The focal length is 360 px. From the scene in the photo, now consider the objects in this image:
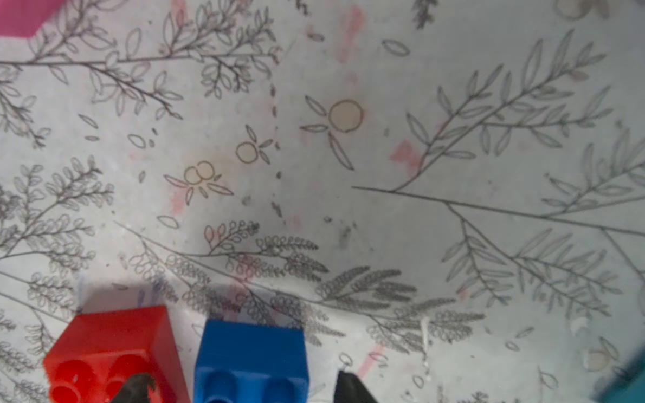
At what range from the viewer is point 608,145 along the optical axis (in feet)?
0.37

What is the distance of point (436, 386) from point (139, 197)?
0.11 m

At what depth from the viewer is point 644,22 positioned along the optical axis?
10.3cm

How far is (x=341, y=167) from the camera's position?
10.3cm

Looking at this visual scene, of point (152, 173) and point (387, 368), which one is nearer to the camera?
point (152, 173)

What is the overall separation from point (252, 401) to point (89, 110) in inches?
3.43

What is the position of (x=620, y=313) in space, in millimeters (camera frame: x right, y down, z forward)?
(84, 30, 131)

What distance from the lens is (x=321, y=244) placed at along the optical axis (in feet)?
0.36

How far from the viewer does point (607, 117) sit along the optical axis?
10.9 cm

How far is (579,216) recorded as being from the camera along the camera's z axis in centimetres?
11.8

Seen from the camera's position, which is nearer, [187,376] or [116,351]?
[116,351]

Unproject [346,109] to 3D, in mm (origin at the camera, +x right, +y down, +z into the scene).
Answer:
(5, -23, 98)

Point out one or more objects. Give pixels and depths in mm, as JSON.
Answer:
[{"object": "small blue brick", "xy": [250, 400], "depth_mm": 101}, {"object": "table", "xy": [288, 141], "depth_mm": 99}, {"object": "red brick", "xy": [114, 344], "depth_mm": 94}]

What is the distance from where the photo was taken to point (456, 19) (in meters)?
0.10

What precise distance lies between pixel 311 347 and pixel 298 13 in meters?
0.09

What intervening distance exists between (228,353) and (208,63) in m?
0.07

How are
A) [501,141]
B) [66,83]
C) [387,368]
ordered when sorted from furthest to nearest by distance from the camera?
[387,368] → [501,141] → [66,83]

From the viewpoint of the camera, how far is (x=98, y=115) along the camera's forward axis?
0.09m
